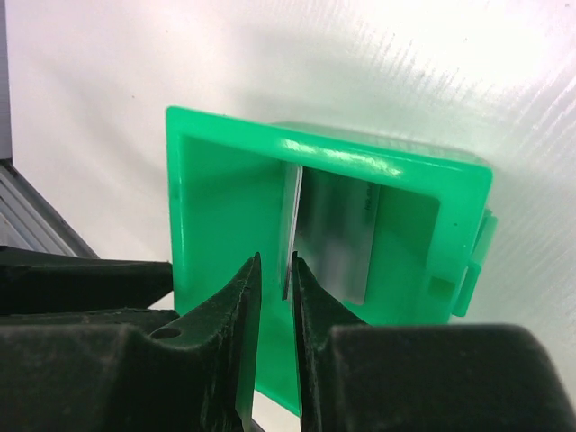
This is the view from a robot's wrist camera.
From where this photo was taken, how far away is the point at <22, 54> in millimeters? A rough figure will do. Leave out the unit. 351
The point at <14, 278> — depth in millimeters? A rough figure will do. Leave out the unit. 150
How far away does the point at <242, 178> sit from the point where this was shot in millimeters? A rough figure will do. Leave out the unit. 176
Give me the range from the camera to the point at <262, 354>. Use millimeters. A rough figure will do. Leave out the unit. 217
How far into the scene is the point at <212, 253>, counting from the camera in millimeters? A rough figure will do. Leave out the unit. 174
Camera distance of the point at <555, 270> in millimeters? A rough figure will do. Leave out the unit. 148
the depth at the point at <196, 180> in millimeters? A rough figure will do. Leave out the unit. 154
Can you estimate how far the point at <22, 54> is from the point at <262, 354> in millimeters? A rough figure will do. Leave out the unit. 378
